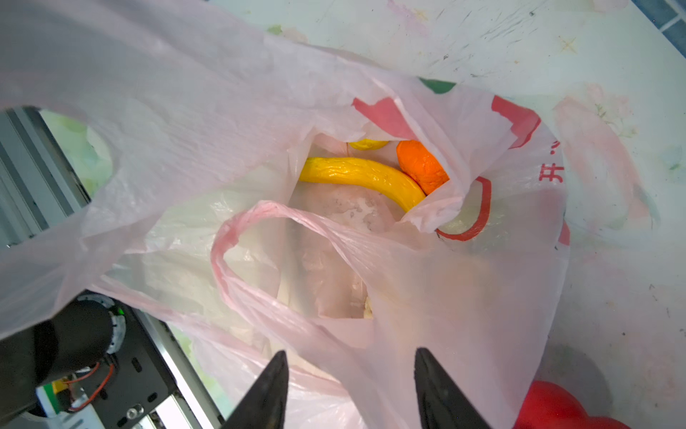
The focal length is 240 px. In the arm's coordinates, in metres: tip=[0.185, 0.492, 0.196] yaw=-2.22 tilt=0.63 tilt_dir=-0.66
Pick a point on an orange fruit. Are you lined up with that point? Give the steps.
Orange fruit: at (419, 165)
Spot straight below the gripper: (344, 300)
Gap right in the picture ≈ 0.081 m
Gap up in the picture ≈ 0.137 m
Picture right, in the arm's axes = (cos(yaw), sin(yaw)) = (cos(-2.22), sin(-2.22)) = (-0.605, -0.797)
Picture up, in the arm's axes = (-sin(yaw), cos(yaw)) = (0.797, -0.605)
Move = gap right × picture right + gap up × picture up = 0.081 × (-0.605, -0.797) + 0.137 × (0.797, -0.605) = (0.060, -0.147) m
Target = tip + move = (0.185, 0.492) + (0.060, -0.147) = (0.245, 0.345) m
Length of the move = √(0.060² + (-0.147)²) = 0.159 m
Lined up (within 0.02 m)? 0.159 ≥ 0.02, so no
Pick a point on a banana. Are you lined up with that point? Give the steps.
Banana: at (363, 176)
Spot straight below the gripper: (344, 300)
Gap right in the picture ≈ 0.022 m
Gap up in the picture ≈ 0.128 m
Picture right, in the arm's axes = (cos(yaw), sin(yaw)) = (cos(-2.22), sin(-2.22)) = (-0.605, -0.797)
Picture up, in the arm's axes = (-sin(yaw), cos(yaw)) = (0.797, -0.605)
Move = gap right × picture right + gap up × picture up = 0.022 × (-0.605, -0.797) + 0.128 × (0.797, -0.605) = (0.089, -0.095) m
Target = tip + move = (0.185, 0.492) + (0.089, -0.095) = (0.274, 0.397) m
Length of the move = √(0.089² + (-0.095)²) = 0.130 m
Lined up (within 0.02 m)? 0.130 ≥ 0.02, so no
